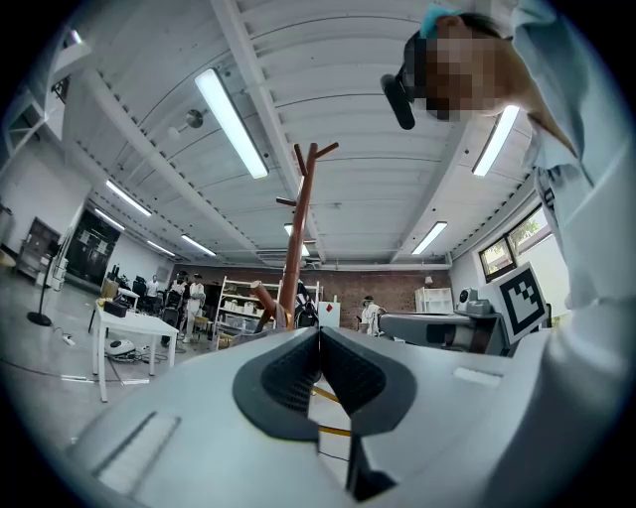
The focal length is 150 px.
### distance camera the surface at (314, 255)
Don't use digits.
four hundred eight centimetres

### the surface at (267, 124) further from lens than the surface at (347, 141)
no

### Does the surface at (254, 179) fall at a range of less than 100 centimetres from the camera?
no

